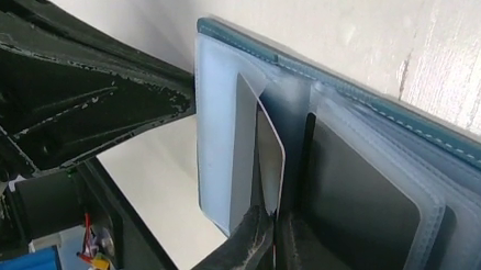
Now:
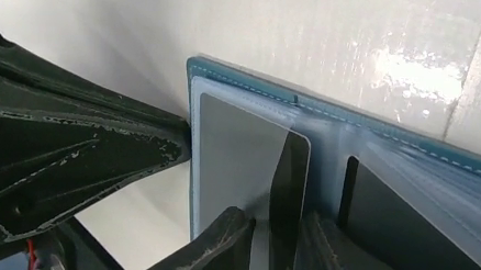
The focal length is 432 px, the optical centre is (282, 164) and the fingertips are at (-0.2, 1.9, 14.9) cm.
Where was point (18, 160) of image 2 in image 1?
[47, 103]
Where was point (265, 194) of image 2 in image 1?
[250, 146]
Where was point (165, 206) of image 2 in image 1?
[183, 162]
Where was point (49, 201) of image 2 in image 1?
[74, 144]
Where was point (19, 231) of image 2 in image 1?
[45, 166]
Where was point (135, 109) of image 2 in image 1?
[150, 63]
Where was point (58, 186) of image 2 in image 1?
[81, 130]
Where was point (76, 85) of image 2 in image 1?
[99, 39]
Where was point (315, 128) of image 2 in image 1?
[289, 86]
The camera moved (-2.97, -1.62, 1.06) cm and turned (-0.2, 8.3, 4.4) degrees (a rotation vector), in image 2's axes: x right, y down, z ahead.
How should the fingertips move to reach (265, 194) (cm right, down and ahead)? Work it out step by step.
In image 1: (250, 146)
Lens distortion: small
Without the rotation = (250, 146) rotated by (0.2, -8.3, -4.4) degrees = (185, 149)
Shift in x = 185 − 265 = -80 px
Pixels from centre = 185 − 282 = -97 px
Depth = (focal length × move right − pixels from centre × move ahead) / shift = (432 × (-2.97) − (-97) × 1.06) / (-80) = (-1283.04 − (-102.82)) / (-80) = -1180.22 / (-80) = 14.8 cm
Right of the camera = (x − centre x) × depth / focal length = (265 − 282) × 14.8 / 432 = -0.6 cm
Down from the camera = (y − centre y) × depth / focal length = (194 − 164) × 14.8 / 432 = 1.0 cm
Offset = (right, down, depth) − fingertips = (-0.6, 1.0, 14.8) − (-0.2, 1.9, 14.9) = (-0.4, -0.9, -0.1) cm
Is that point where the fingertips would close? maybe
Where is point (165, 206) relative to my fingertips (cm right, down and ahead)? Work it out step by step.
In image 1: (183, 162)
Lens distortion: small
Without the rotation = (183, 162) rotated by (0.2, -8.3, -4.4) degrees = (115, 171)
Shift in x = 115 − 165 = -50 px
Pixels from centre = 115 − 282 = -167 px
Depth = (focal length × move right − pixels from centre × move ahead) / shift = (432 × (-2.97) − (-167) × 1.06) / (-50) = (-1283.04 − (-177.02)) / (-50) = -1106.02 / (-50) = 22.1 cm
Right of the camera = (x − centre x) × depth / focal length = (165 − 282) × 22.1 / 432 = -6.0 cm
Down from the camera = (y − centre y) × depth / focal length = (206 − 164) × 22.1 / 432 = 2.1 cm
Offset = (right, down, depth) − fingertips = (-6.0, 2.1, 22.1) − (-0.2, 1.9, 14.9) = (-5.8, 0.2, 7.2) cm
Is that point where the fingertips would close? no
